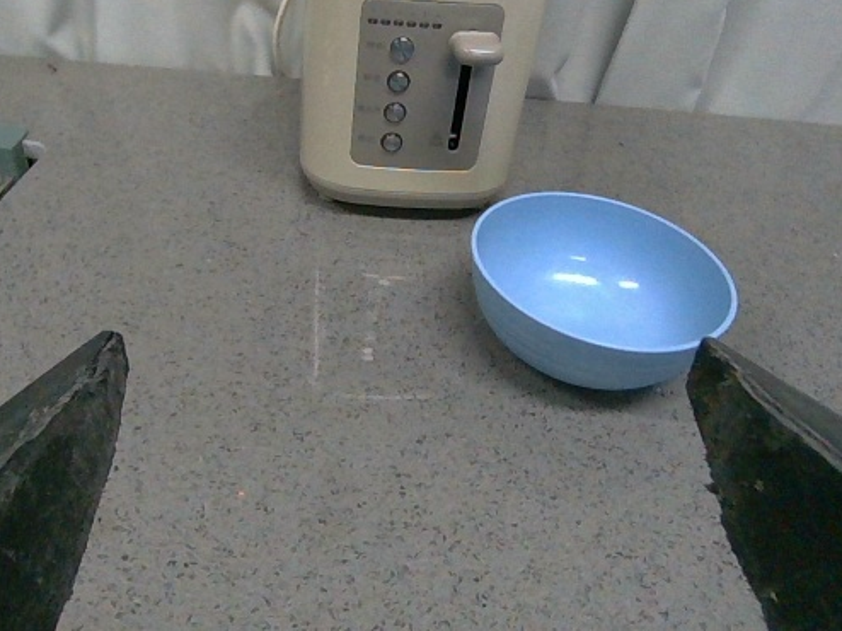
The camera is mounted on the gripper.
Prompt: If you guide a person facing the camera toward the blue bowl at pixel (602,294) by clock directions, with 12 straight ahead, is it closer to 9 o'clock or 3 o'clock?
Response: 9 o'clock

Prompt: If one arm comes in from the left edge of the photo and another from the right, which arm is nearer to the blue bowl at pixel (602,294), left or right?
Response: right

